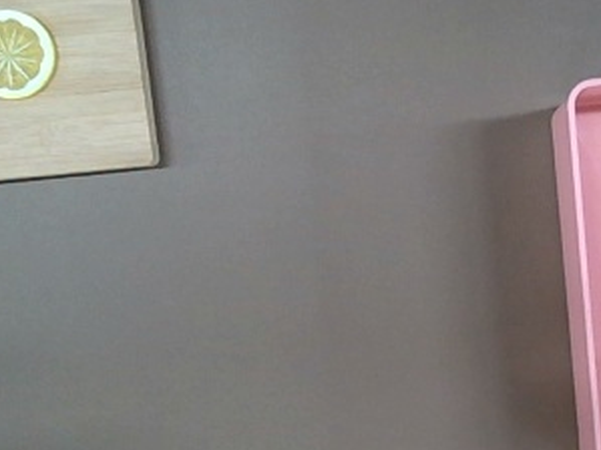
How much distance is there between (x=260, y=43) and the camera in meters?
0.565

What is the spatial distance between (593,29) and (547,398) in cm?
27.3

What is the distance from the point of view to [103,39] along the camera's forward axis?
566 mm

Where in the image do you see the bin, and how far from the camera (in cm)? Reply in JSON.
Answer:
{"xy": [581, 314], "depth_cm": 47.9}

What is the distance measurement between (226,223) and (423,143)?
0.503ft

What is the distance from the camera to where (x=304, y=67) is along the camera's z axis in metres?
0.563

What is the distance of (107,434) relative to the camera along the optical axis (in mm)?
604

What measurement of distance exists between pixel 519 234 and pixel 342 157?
140 millimetres

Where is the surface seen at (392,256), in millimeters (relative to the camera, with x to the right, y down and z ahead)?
(69, 23, 566)

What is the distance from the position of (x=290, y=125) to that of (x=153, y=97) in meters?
0.097

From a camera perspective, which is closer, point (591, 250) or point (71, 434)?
point (591, 250)

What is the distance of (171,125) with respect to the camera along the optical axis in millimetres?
578

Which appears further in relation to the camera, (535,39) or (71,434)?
(71,434)

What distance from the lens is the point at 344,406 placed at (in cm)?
58.0

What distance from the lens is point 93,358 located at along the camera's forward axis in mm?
600

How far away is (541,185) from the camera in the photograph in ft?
1.799

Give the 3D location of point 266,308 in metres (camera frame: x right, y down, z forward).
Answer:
(-0.023, 0.062, 0.581)
